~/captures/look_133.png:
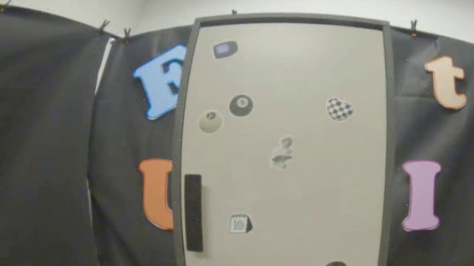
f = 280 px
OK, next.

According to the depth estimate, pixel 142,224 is 104.1 centimetres from the camera.
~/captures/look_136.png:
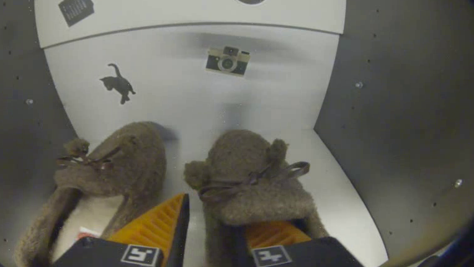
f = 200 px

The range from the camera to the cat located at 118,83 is 19.2 centimetres.
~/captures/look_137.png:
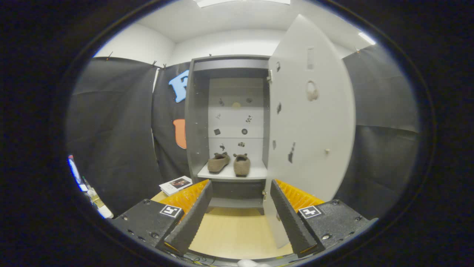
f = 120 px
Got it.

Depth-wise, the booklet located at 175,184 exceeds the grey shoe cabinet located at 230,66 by 23.8 centimetres.
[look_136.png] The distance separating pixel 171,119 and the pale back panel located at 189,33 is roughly 12.0 centimetres.
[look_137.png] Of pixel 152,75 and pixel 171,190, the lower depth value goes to pixel 171,190.
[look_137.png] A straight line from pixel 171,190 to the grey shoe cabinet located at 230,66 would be 91.3 centimetres long.
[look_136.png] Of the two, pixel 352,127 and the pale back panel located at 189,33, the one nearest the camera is the pale back panel located at 189,33.
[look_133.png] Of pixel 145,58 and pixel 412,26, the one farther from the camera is pixel 145,58.
